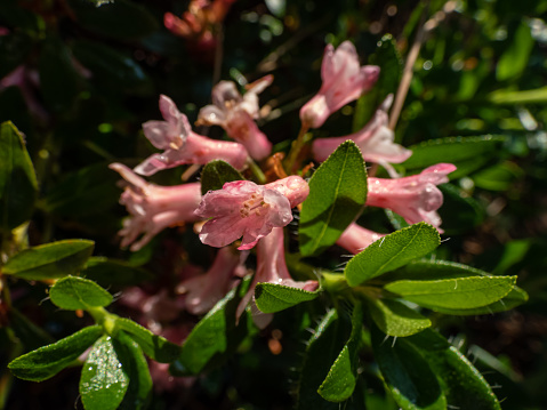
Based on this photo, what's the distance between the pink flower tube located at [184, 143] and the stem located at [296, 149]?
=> 15 mm
